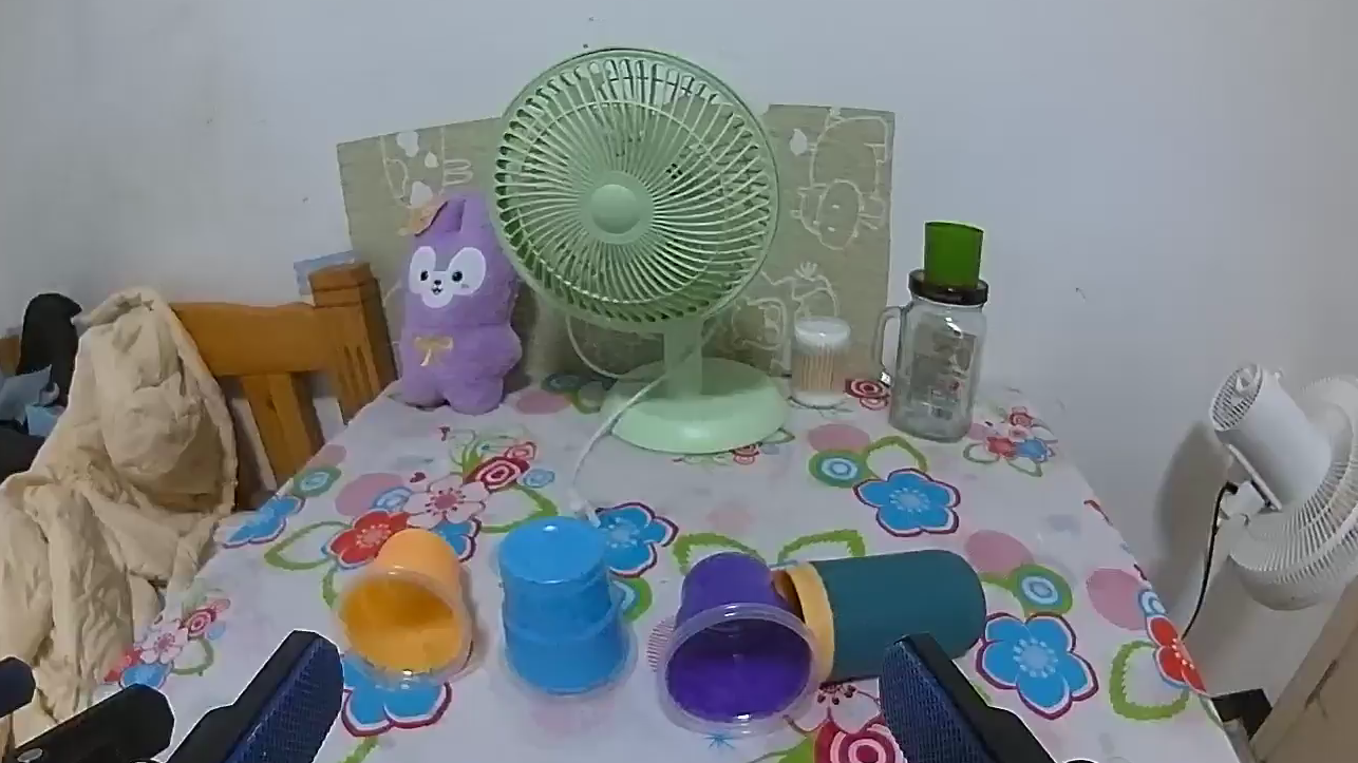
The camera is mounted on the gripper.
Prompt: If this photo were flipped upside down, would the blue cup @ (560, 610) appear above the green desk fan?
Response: Yes

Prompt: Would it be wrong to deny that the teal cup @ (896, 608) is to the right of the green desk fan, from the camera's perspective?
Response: Yes

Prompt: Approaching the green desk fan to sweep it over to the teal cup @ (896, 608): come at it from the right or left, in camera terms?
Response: Left

